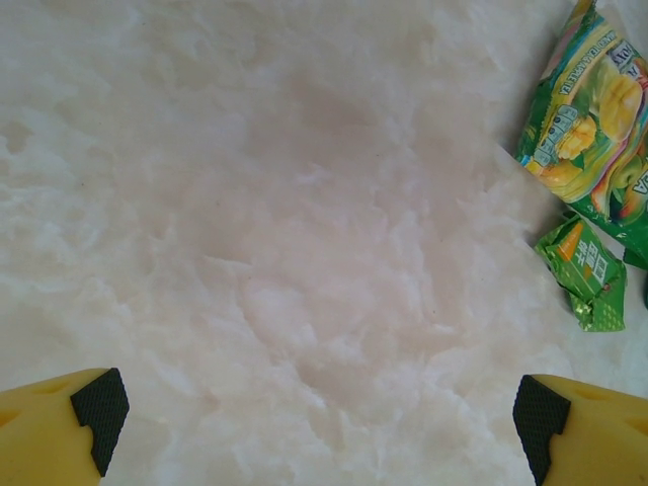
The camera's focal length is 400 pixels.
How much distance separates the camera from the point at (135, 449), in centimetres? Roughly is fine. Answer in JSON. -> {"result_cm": 18}
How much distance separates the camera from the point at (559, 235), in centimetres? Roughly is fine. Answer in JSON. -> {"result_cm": 26}
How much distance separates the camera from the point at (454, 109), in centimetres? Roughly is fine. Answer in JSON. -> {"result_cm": 25}
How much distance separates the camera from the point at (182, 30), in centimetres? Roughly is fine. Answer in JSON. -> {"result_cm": 20}
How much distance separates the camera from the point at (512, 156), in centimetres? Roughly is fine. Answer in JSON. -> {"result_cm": 26}
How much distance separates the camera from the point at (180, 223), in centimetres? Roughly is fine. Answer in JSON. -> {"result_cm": 19}
